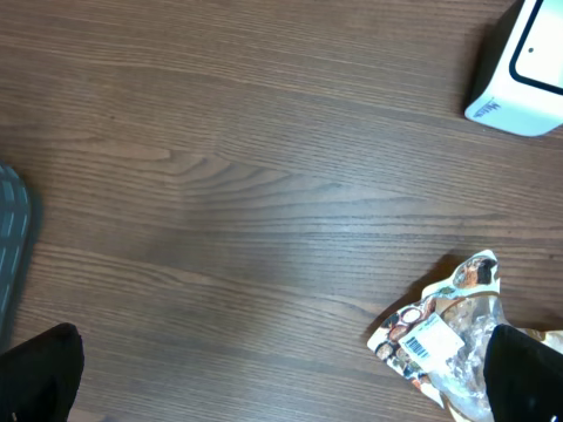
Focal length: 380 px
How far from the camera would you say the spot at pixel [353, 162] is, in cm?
41.6
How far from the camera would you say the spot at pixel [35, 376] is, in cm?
7.7
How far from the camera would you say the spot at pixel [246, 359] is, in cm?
39.7
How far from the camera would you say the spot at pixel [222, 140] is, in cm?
41.2
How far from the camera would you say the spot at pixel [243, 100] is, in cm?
41.6
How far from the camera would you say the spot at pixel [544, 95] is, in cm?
36.1
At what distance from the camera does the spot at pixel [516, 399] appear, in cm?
7.8
